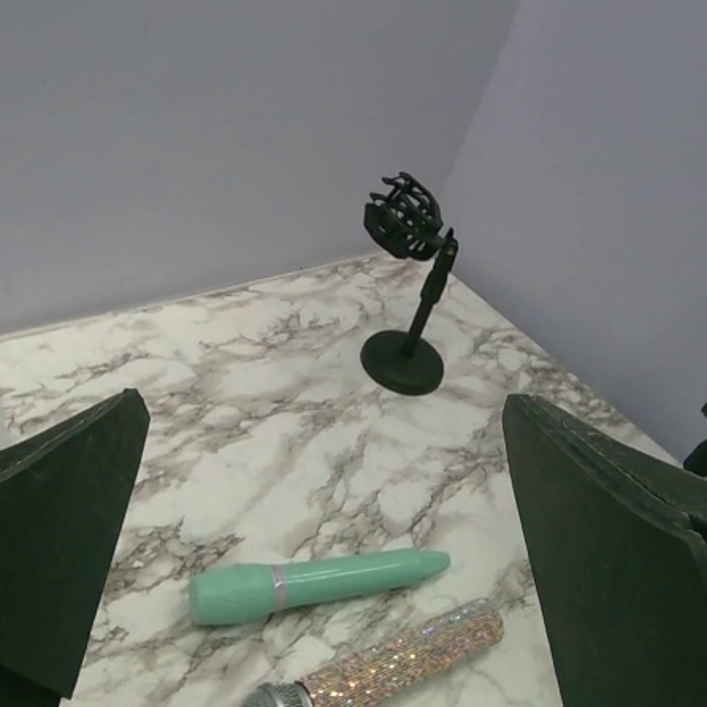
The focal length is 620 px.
Question: Is the silver microphone at (370, 676) sitting left or right of the fingertips?
Answer: right

Question: If we only count the gripper's forward direction, how far is the silver microphone at (370, 676) from the fingertips?
Answer: 1.8 cm

